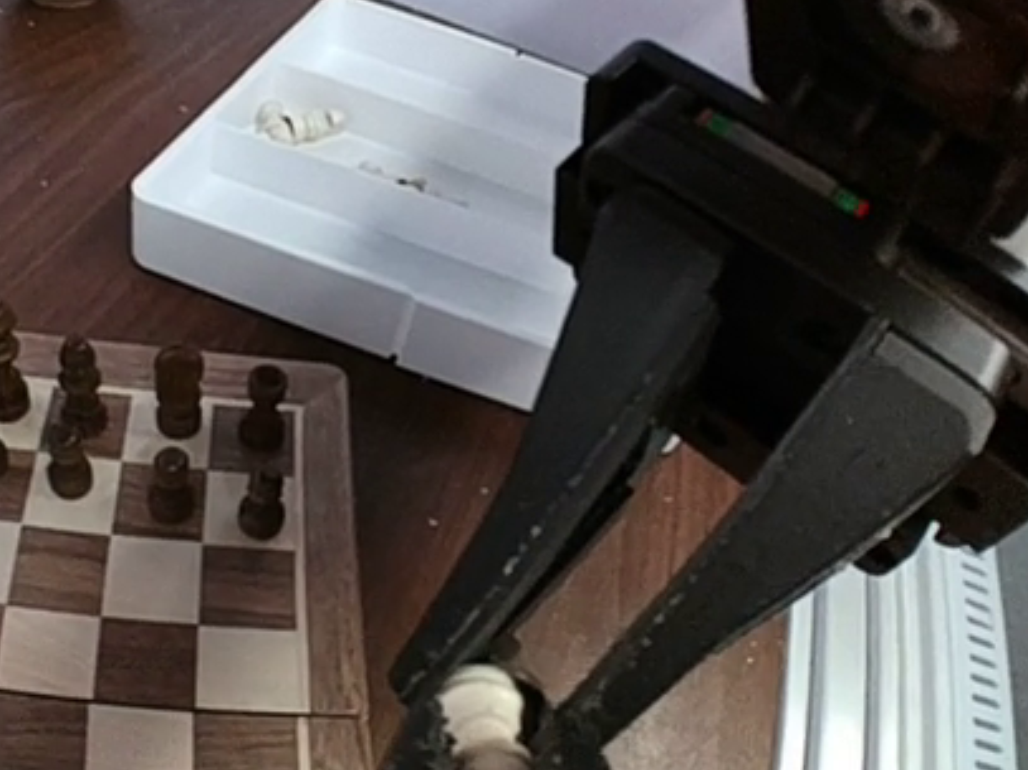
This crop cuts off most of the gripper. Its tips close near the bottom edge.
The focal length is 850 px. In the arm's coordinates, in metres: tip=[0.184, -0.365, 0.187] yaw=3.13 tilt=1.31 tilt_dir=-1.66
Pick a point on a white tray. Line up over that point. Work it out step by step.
White tray: at (455, 243)
Where the gripper would land: (497, 740)
Offset right in the picture ~ 0.018 m (measured parallel to the ground, though from here the point appears left of the landing spot)
Offset up in the picture ~ 0.306 m
Picture right, in the arm's axes = (cos(yaw), sin(yaw)) = (cos(3.13), sin(3.13)) = (-1.000, 0.012)
Picture up, in the arm's axes = (-sin(yaw), cos(yaw)) = (-0.012, -1.000)
Move = offset right * picture right + offset up * picture up = 0.018 * (-1.000, 0.012) + 0.306 * (-0.012, -1.000) = (-0.022, -0.306) m
Target = tip + move = (0.184, -0.365) + (-0.022, -0.306) = (0.162, -0.671) m
Length of the move = sqrt((-0.022)**2 + (-0.306)**2) = 0.307 m
Lined up to begin with (within 0.02 m)? 0.307 >= 0.02, so no
